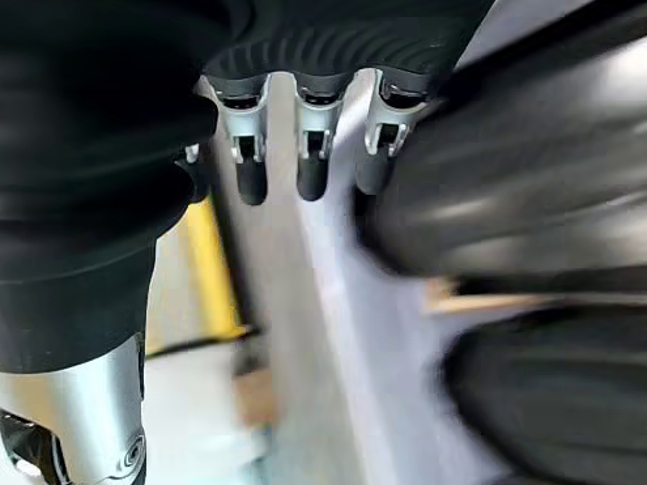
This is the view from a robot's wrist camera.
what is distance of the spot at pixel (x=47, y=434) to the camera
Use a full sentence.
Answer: The picture puts the spot at pixel (x=47, y=434) at a depth of 2.8 inches.
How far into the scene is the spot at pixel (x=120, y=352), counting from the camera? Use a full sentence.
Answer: The spot at pixel (x=120, y=352) sits 2.8 inches from the camera.
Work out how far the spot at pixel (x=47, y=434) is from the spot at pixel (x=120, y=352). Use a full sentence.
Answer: The vector from the spot at pixel (x=47, y=434) to the spot at pixel (x=120, y=352) has a length of 0.9 inches.
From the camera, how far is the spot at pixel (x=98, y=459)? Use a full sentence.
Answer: The distance from the camera to the spot at pixel (x=98, y=459) is 3.1 inches.
